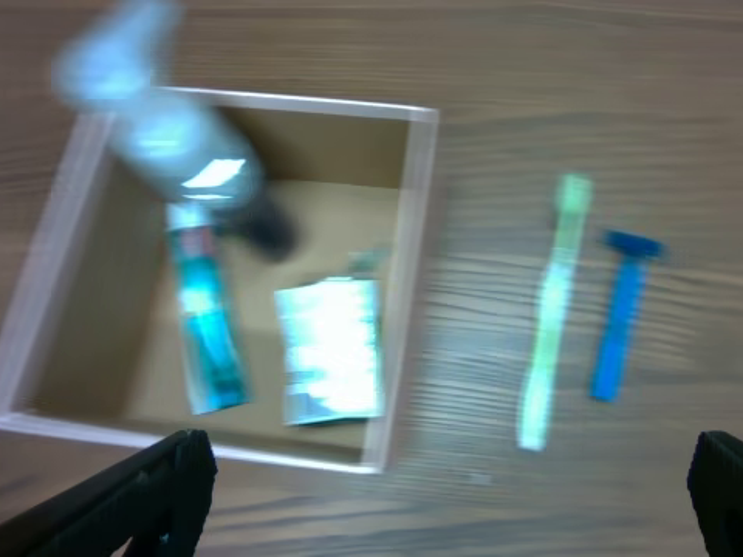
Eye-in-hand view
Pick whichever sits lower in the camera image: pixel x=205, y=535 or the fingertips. pixel x=205, y=535
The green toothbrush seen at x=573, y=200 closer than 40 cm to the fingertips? yes
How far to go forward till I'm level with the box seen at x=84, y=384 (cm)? 16 cm
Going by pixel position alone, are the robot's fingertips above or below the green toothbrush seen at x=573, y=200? below
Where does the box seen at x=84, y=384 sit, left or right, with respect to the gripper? left
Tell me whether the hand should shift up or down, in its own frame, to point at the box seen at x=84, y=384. down
